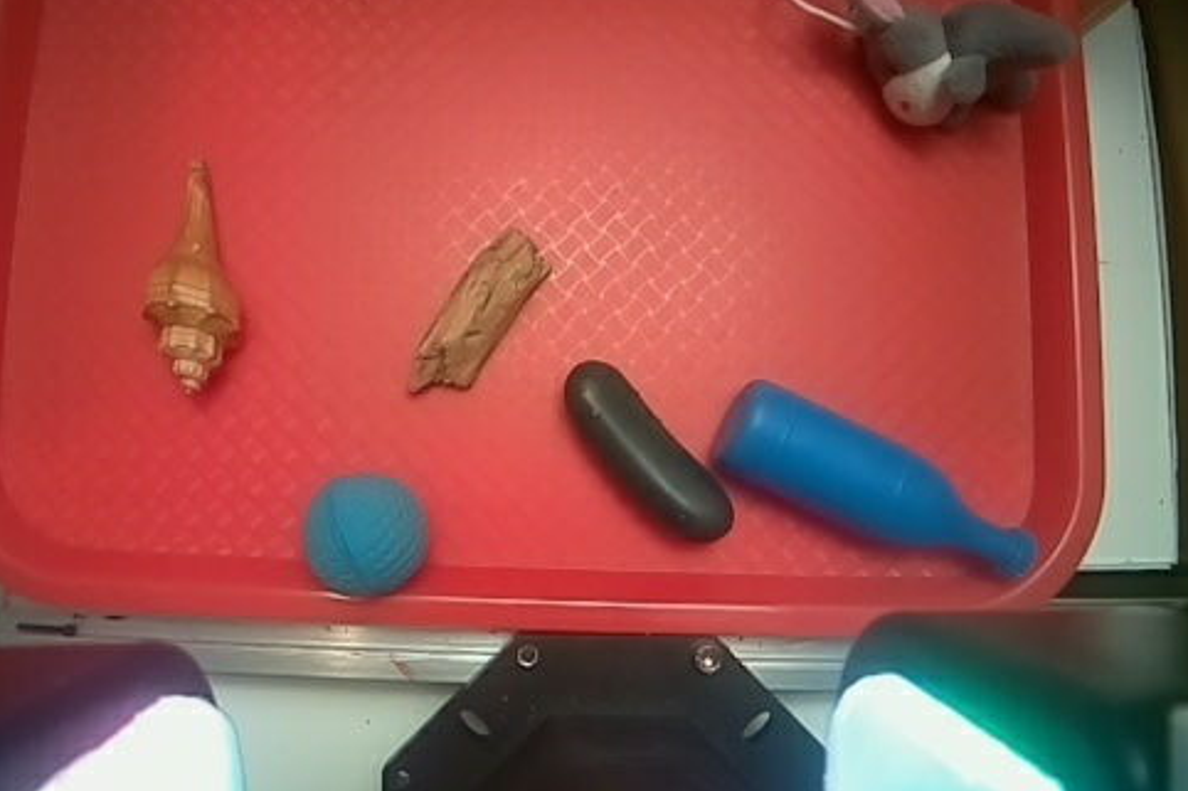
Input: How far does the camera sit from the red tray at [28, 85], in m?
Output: The camera is 0.317 m from the red tray at [28, 85].
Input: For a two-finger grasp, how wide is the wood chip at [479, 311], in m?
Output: It measures about 0.025 m.
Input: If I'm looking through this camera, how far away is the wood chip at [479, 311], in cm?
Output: Its depth is about 29.7 cm.
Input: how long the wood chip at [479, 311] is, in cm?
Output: It's about 6.9 cm long.
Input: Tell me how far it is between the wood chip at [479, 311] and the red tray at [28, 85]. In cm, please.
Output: I'd say 20.7 cm.
